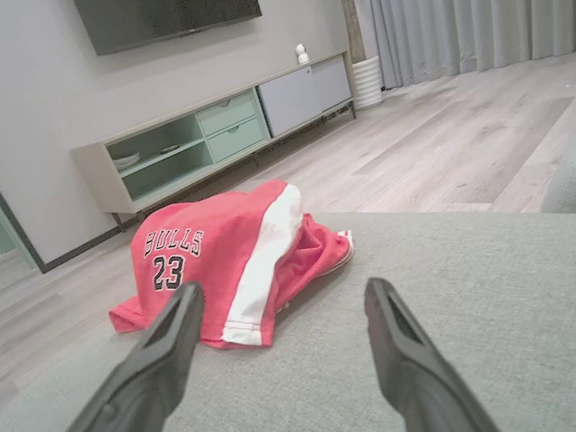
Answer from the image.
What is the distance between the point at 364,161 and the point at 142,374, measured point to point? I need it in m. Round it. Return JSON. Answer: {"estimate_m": 2.1}
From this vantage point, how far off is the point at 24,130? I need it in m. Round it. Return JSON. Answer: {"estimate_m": 1.9}
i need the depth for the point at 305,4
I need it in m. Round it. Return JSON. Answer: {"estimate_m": 3.3}
